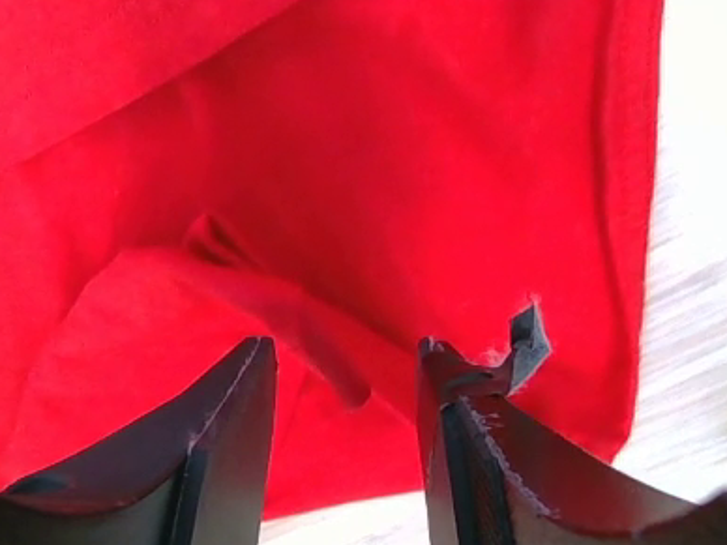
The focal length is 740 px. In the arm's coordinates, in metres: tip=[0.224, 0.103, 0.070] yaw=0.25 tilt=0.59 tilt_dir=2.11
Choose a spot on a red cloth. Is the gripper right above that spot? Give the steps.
Red cloth: pixel (122, 102)
Spot straight below the gripper: (386, 278)
Offset right in the image ≈ -0.072 m
Offset up in the image ≈ 0.046 m
Image right, in the arm's axes = (cos(yaw), sin(yaw)) = (cos(0.25), sin(0.25)) = (0.969, 0.247)
Image up, in the arm's axes = (-sin(yaw), cos(yaw)) = (-0.247, 0.969)
Move = offset right × image right + offset up × image up = -0.072 × (0.969, 0.247) + 0.046 × (-0.247, 0.969) = (-0.081, 0.027) m
Goal = tip + move = (0.224, 0.103) + (-0.081, 0.027) = (0.143, 0.130) m
Distance to move = √((-0.081)² + 0.027²) = 0.085 m
Lined up (within 0.02 m)? 0.085 ≥ 0.02, so no
